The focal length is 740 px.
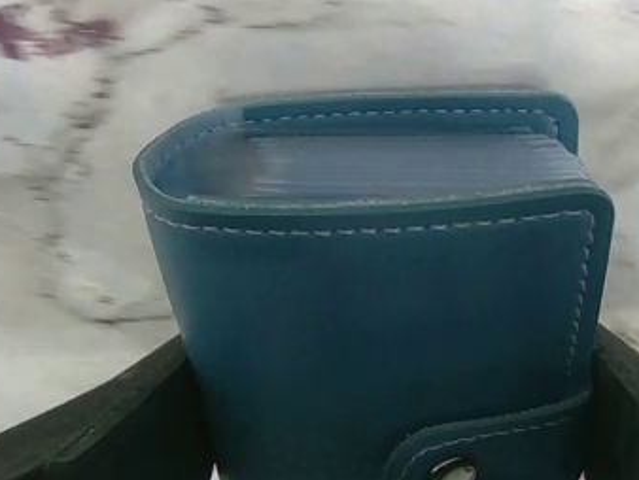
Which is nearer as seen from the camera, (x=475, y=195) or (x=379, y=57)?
(x=475, y=195)

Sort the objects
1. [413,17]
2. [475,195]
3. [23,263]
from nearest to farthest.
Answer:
[475,195], [413,17], [23,263]

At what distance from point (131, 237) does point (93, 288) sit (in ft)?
0.052

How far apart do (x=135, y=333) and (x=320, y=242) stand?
7.8 cm

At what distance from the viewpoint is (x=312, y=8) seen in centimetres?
12.7

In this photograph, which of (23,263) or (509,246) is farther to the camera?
(23,263)

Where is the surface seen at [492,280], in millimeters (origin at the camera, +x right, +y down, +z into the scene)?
(25, 6, 104)

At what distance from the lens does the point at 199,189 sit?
0.365 ft

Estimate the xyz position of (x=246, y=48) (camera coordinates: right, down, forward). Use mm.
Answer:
(-12, -33, 132)

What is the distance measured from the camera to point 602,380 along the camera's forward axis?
117 mm

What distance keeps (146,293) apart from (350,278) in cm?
6.9

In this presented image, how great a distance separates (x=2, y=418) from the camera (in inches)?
7.25

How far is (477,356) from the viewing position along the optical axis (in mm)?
111

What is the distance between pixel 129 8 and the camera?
0.130 meters

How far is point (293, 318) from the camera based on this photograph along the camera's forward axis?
4.30 inches

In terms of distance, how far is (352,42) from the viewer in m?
0.129

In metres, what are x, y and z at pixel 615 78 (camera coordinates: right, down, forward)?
(0.053, -0.029, 0.127)

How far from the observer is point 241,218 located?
0.335 ft

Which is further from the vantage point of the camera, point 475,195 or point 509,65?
point 509,65

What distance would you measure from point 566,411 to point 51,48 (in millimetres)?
106

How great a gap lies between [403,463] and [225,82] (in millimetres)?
72

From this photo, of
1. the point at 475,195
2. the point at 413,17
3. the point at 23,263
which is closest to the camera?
the point at 475,195

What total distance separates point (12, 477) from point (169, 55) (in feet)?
0.253
